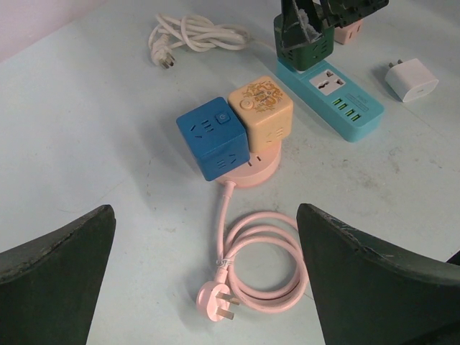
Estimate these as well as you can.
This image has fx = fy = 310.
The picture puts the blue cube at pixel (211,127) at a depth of 325 mm.
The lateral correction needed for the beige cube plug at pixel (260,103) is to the right.
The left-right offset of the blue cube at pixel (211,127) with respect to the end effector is 4 mm right.
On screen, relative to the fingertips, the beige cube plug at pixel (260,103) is higher.
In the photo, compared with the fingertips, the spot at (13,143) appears higher.
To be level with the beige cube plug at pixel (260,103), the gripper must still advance 184 mm.
